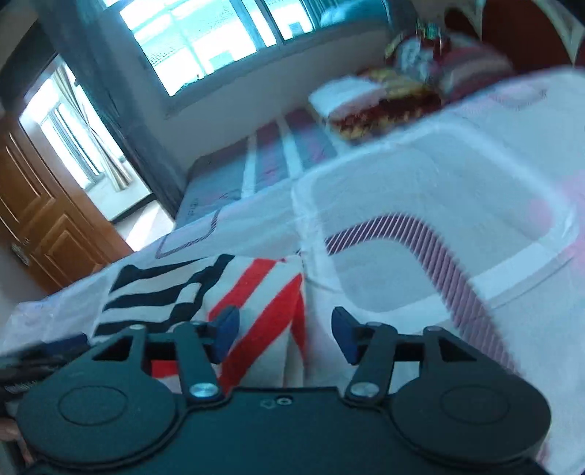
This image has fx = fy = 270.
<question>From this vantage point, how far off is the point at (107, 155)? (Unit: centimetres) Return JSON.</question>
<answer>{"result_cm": 281.1}</answer>
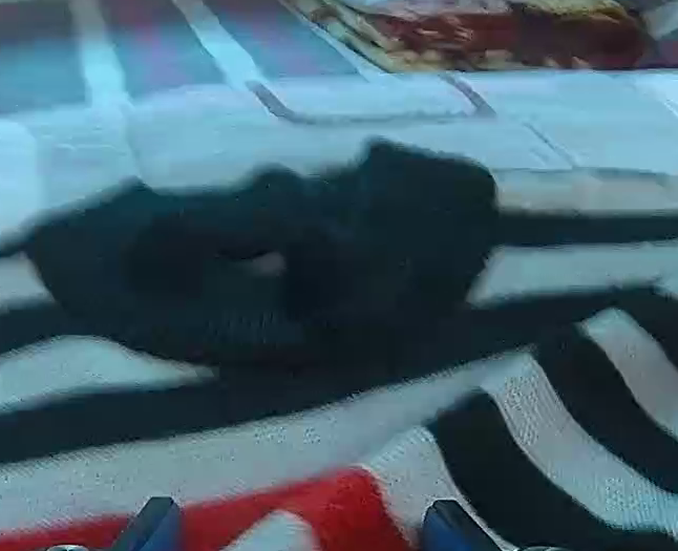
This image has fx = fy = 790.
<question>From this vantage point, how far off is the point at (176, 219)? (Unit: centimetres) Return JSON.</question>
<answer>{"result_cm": 23.5}</answer>
